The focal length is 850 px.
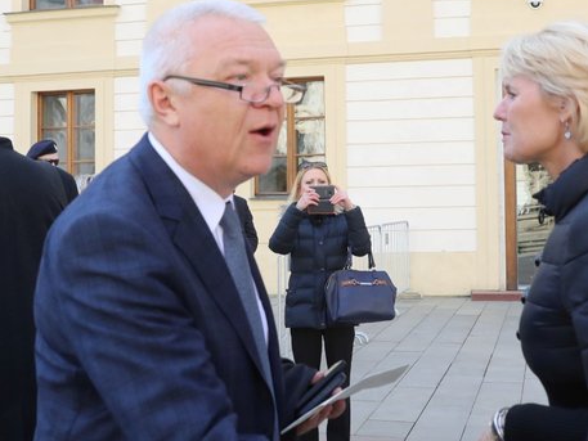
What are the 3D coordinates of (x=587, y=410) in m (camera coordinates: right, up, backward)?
(0.66, -0.43, -1.91)

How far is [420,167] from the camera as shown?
1213 cm

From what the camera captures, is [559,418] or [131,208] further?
[559,418]

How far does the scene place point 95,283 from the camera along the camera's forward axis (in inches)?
57.7

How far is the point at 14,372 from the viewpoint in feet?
10.2

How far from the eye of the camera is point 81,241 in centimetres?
150

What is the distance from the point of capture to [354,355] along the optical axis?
27.1 ft

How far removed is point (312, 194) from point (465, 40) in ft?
22.7

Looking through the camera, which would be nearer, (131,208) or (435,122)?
(131,208)

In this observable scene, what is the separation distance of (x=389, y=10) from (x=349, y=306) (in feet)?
25.8

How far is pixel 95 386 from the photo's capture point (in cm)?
147

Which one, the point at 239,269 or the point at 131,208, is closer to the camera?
the point at 131,208

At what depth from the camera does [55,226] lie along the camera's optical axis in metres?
1.58

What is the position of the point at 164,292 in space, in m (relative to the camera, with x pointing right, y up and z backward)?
(-0.22, -0.12, -1.47)

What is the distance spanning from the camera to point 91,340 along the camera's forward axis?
1455 millimetres

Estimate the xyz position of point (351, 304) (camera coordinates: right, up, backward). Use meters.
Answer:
(0.36, -0.52, -5.26)

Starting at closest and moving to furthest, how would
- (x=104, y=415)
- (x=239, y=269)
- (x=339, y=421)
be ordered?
(x=104, y=415)
(x=239, y=269)
(x=339, y=421)

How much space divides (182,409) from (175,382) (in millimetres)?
45

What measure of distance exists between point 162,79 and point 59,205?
5.73 feet

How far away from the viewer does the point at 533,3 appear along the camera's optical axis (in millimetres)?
11707

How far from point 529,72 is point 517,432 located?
0.88 metres

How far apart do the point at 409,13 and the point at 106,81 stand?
4805mm

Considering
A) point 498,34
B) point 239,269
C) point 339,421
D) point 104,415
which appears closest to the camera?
point 104,415
